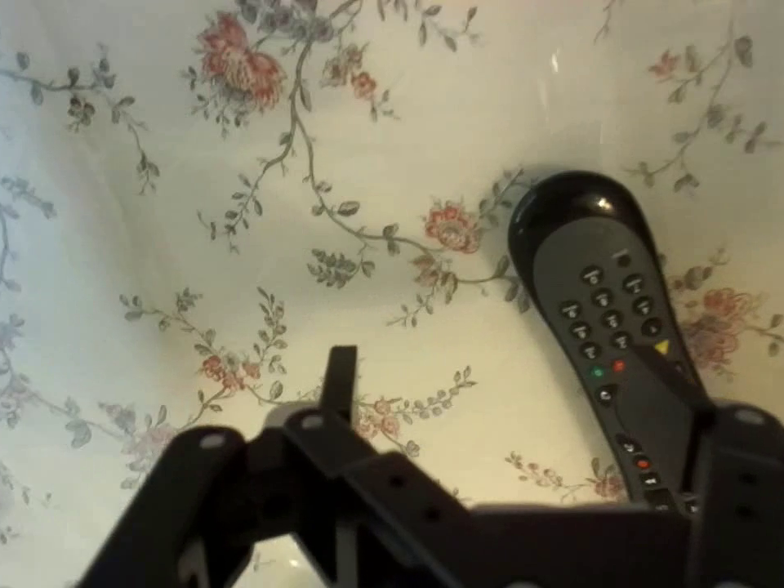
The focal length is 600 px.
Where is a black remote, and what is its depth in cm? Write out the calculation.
Location: (581, 247)
Edges: (573, 366), (675, 321)
Apparent size = sqrt((675 - 573)^2 + (366 - 321)^2) = 111 px
Real size ≈ 4.3 cm
Distance from the camera = focal length * real size / apparent size = 600 * 4.3 / 111 = 23.2 cm
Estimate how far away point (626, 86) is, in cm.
22.5
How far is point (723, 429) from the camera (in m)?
0.118
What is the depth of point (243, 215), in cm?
26.8
